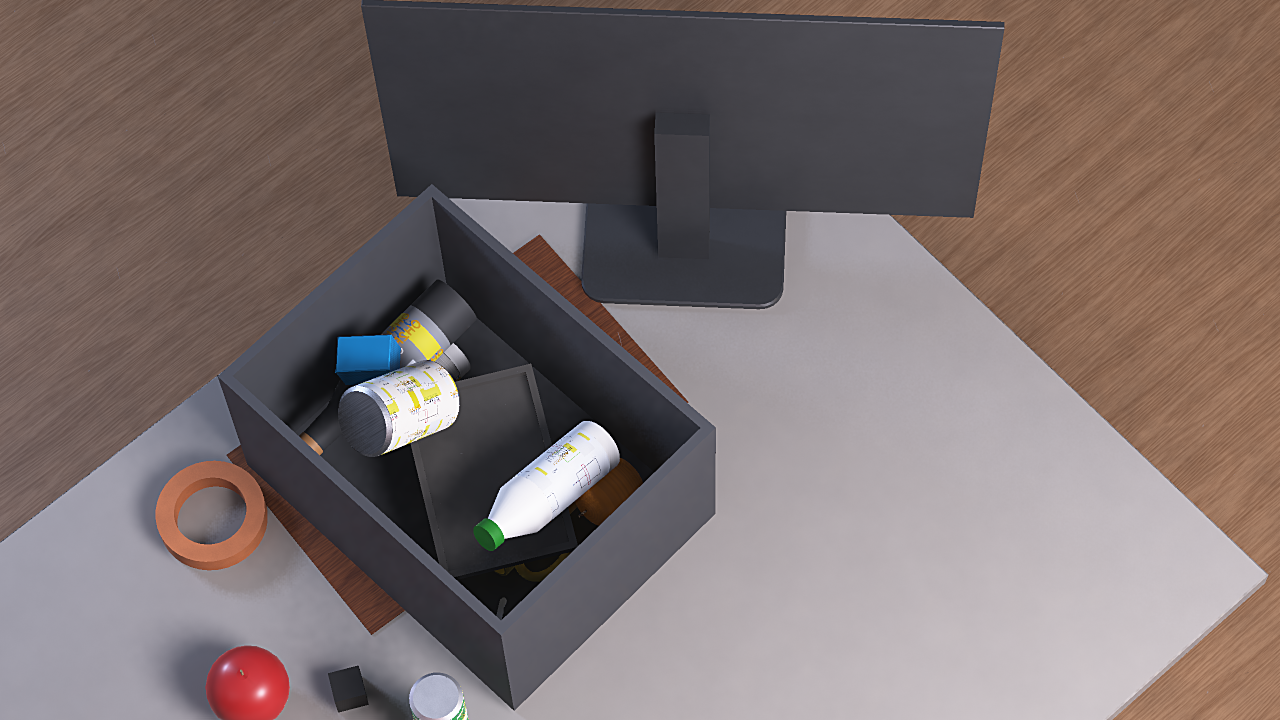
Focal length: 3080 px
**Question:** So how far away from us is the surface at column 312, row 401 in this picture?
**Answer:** About 3.26m.

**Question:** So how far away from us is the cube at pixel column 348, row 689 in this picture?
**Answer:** About 3.13m.

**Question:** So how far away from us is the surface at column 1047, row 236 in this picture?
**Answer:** About 4.05m.

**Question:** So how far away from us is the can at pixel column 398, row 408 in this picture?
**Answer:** About 3.07m.

